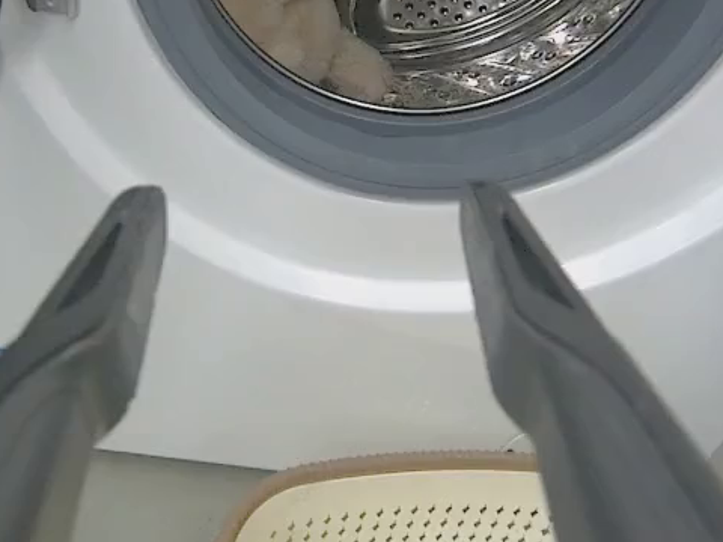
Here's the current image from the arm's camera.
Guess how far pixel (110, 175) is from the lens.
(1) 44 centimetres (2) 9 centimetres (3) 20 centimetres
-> 1
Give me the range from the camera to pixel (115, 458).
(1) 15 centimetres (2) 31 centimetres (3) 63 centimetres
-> 3
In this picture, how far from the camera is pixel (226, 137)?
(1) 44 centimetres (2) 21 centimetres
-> 1
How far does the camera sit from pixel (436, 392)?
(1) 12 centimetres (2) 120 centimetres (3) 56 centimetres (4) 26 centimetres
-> 3
